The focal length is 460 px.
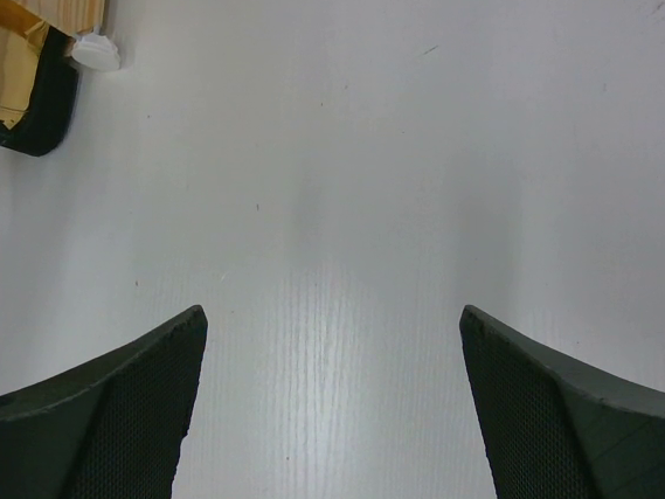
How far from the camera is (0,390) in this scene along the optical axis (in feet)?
1.303

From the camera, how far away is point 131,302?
36.4 centimetres

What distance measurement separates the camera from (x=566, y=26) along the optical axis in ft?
0.931

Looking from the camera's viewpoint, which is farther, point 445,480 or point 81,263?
point 81,263

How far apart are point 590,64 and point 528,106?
0.141 feet

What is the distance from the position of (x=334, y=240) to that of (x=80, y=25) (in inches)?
10.70

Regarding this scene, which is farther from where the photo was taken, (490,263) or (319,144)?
(319,144)

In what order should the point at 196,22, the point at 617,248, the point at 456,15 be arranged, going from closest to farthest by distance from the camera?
the point at 617,248
the point at 456,15
the point at 196,22

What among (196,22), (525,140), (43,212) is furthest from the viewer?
(43,212)

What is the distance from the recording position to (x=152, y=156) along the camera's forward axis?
14.66 inches

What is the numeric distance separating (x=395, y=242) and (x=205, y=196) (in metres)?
0.153

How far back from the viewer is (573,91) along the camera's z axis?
0.278 metres

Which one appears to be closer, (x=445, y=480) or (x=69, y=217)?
(x=445, y=480)

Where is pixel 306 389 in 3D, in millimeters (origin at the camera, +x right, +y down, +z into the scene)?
(-17, 96, 311)

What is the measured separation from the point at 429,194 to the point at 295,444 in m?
0.191

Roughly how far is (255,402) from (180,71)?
267 millimetres

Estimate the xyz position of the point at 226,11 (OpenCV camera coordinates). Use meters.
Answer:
(-0.085, -0.191, 0.365)

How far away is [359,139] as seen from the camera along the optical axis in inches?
12.53

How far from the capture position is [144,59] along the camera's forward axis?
38.5 cm

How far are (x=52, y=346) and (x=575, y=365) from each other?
41.3cm

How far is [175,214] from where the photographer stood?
0.359 meters

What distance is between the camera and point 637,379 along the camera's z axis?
252 mm

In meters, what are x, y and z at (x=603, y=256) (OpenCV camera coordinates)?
(0.159, 0.004, 0.264)
